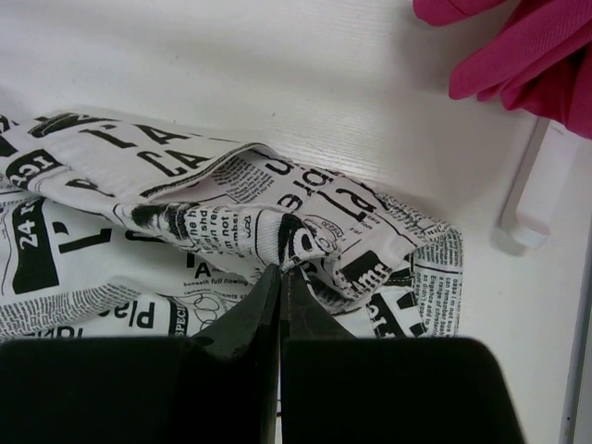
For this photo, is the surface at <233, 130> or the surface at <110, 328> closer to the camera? the surface at <110, 328>
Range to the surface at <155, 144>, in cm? 30.0 cm
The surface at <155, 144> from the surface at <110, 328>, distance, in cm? 14.9 cm
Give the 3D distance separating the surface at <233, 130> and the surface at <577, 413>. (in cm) 37.4 cm
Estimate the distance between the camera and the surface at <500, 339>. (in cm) 30.3 cm
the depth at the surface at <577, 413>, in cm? 29.9 cm
